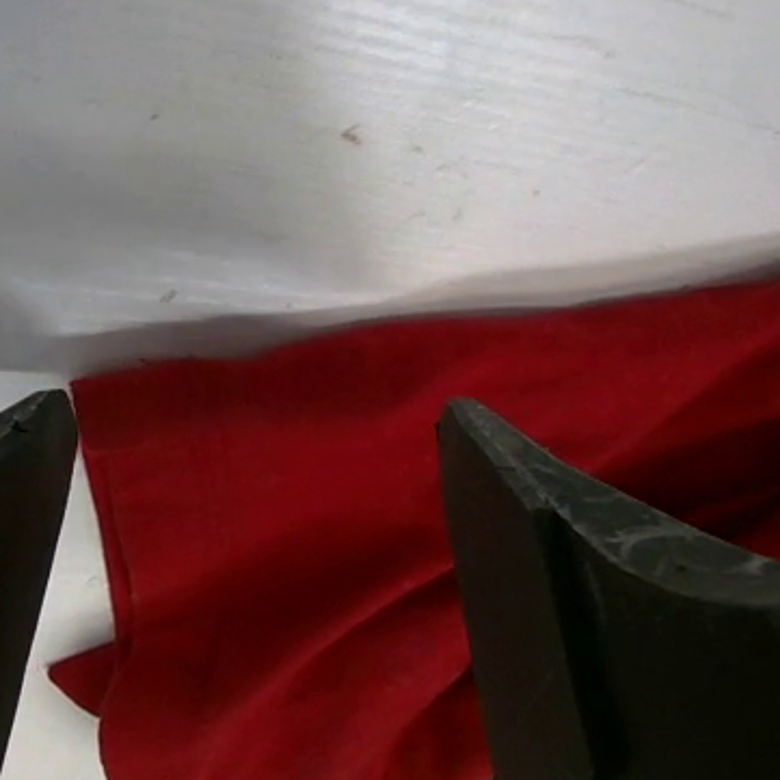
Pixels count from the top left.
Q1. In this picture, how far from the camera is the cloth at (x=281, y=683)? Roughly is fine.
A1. 21 cm

